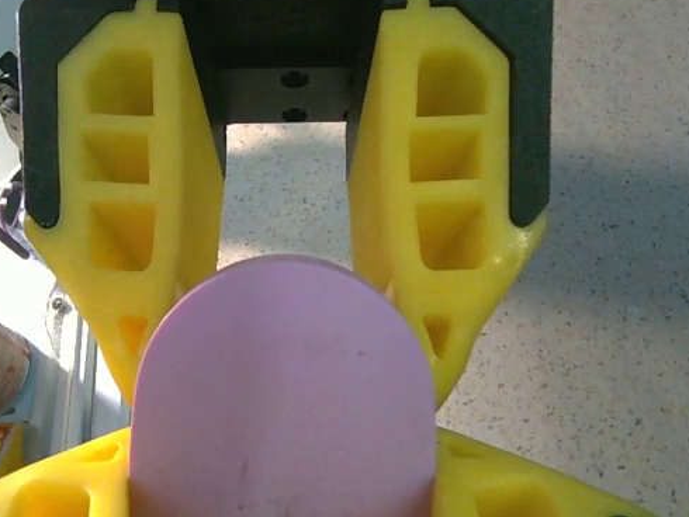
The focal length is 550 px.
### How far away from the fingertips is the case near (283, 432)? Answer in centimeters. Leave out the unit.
2.7

